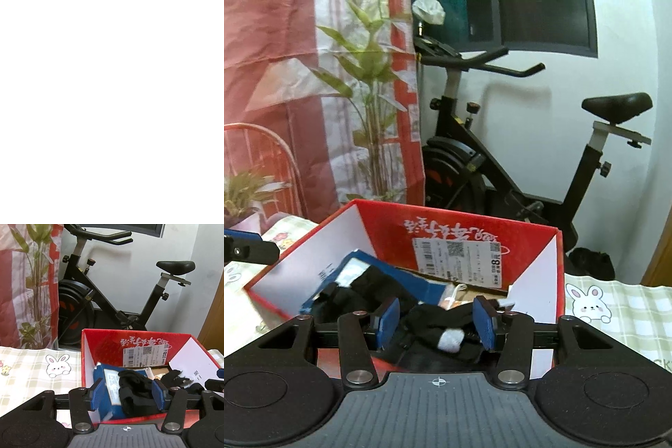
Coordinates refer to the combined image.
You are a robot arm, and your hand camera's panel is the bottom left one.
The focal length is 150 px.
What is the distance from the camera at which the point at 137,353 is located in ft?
1.315

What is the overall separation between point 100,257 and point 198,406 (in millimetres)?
1248

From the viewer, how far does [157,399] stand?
10.9cm

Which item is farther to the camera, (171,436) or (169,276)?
(169,276)

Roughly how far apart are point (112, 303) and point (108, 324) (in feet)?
0.872

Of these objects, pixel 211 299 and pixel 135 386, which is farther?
pixel 211 299

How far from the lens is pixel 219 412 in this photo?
0.183 ft

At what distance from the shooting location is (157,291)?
36.12 inches

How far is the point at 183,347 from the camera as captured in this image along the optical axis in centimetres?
41.2

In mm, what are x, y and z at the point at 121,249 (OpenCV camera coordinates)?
(56, -686, 1069)

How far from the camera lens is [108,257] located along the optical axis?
1.110m

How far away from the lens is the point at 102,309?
3.405 ft

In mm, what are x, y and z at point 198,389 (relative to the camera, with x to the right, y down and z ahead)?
(197, 122, 292)

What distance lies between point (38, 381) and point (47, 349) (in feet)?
0.453

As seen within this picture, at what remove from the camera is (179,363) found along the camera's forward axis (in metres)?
0.404

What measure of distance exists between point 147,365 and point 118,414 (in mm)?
228

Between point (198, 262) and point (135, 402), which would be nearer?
point (135, 402)
